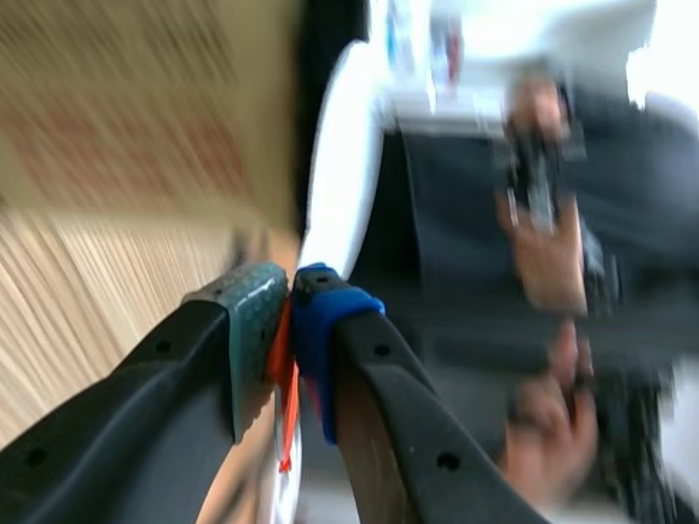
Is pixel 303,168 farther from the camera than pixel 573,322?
no
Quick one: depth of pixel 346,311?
3.6 inches
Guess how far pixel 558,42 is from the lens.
93.7 inches
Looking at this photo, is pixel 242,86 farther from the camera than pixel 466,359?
no
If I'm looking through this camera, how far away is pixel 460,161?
35.7 inches
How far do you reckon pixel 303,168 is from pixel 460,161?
31.4 inches
